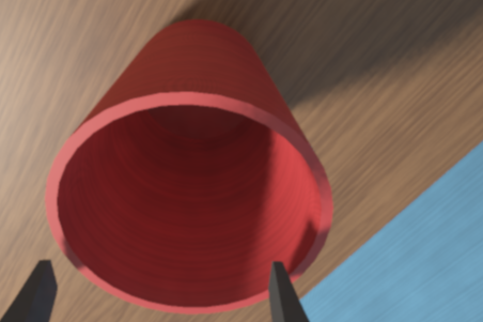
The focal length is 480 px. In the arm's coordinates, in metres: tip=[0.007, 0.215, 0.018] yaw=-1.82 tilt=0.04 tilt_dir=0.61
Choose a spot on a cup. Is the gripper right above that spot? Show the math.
Cup: pixel (189, 179)
Where the gripper would land: (180, 123)
Error right in the image ≈ 0.005 m
Error up in the image ≈ -0.011 m
Image right, in the arm's axes = (cos(yaw), sin(yaw)) = (cos(-1.82), sin(-1.82)) = (-0.247, -0.969)
Image up, in the arm's axes = (-sin(yaw), cos(yaw)) = (0.969, -0.247)
Move = error right × image right + error up × image up = 0.005 × (-0.247, -0.969) + (-0.011) × (0.969, -0.247) = (-0.012, -0.002) m
Goal = tip + move = (0.007, 0.215) + (-0.012, -0.002) = (-0.005, 0.213) m
Length of the move = √((-0.012)² + (-0.002)²) = 0.012 m
Lined up (within 0.02 m)? 0.012 < 0.02, so yes
